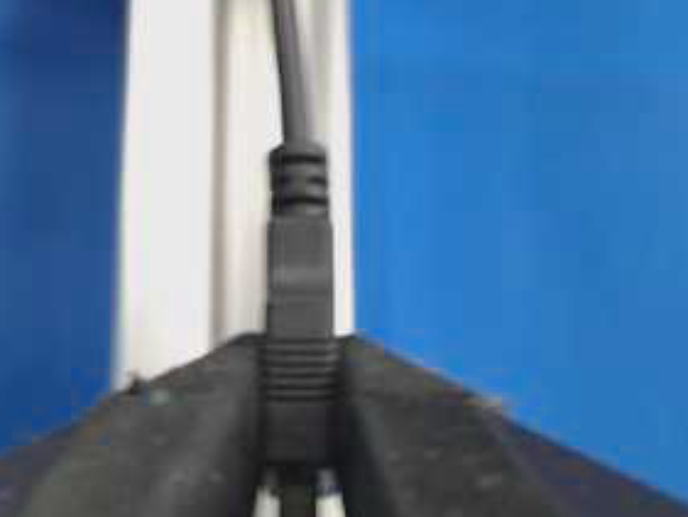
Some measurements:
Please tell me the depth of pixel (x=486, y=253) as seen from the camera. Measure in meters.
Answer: I'd estimate 0.242 m.
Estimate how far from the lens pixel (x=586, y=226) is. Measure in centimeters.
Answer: Its depth is about 24.7 cm.
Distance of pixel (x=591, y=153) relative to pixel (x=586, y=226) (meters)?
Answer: It's about 0.013 m.
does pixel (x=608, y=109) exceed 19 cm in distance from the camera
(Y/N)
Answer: Y
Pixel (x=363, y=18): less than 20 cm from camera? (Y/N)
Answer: N
